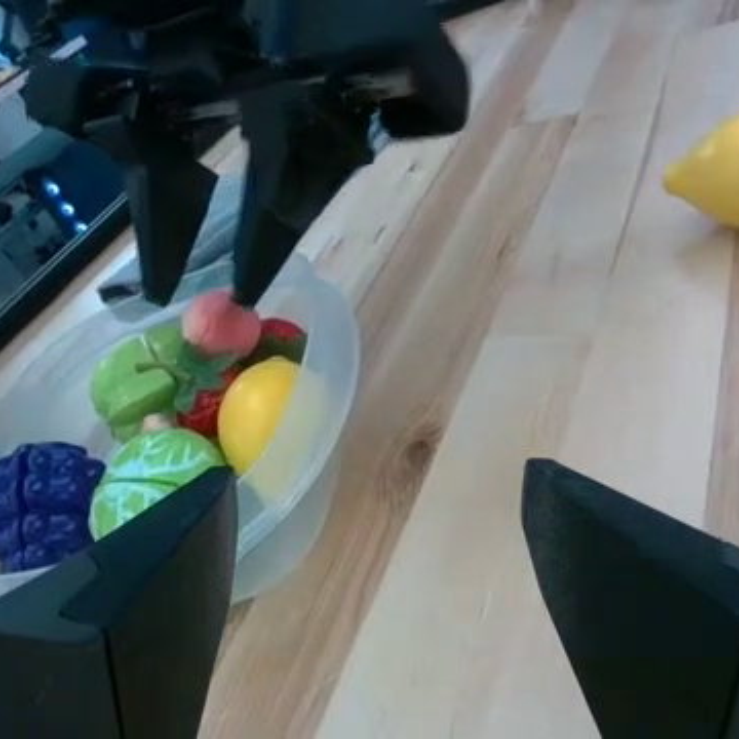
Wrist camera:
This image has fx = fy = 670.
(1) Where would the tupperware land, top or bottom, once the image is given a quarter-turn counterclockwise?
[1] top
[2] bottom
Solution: [2] bottom
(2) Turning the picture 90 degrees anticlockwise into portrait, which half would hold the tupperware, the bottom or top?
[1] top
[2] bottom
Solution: [2] bottom
